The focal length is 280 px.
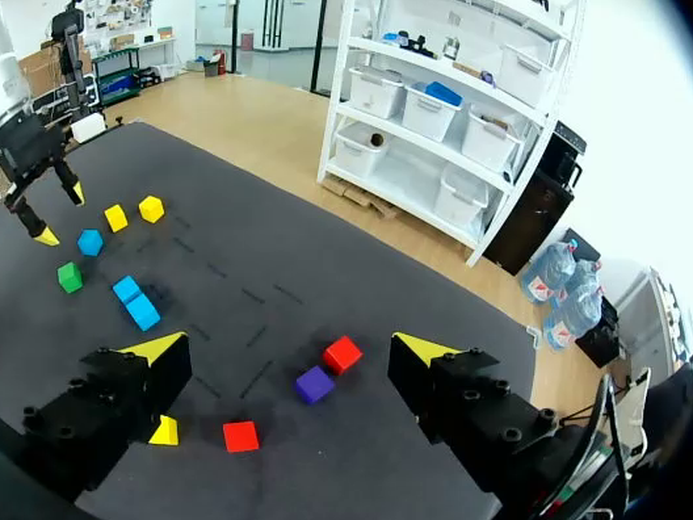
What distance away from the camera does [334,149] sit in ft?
5.601

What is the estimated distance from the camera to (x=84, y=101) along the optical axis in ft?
4.350

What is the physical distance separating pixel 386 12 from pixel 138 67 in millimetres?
2942

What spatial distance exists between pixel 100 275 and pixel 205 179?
0.280 m

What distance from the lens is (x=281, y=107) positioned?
2.456 metres

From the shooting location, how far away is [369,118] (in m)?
1.330

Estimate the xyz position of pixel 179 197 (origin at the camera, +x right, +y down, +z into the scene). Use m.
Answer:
(-0.304, -0.113, 0.433)

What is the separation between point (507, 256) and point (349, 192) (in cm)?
109.1

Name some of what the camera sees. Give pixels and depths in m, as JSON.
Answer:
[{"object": "purple cube", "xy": [315, 385], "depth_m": 0.266}, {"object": "red cube", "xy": [343, 355], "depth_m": 0.296}]

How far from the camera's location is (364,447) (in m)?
0.259

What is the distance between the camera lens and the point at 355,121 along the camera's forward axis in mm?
1646

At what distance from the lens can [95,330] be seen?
243 mm

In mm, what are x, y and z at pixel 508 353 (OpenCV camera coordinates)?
(267, 153, 376)

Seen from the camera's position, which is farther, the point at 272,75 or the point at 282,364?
the point at 272,75

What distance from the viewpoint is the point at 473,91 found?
51.31 inches

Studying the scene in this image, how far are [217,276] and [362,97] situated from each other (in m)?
1.324

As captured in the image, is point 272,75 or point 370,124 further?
point 272,75

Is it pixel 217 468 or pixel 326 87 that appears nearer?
pixel 217 468
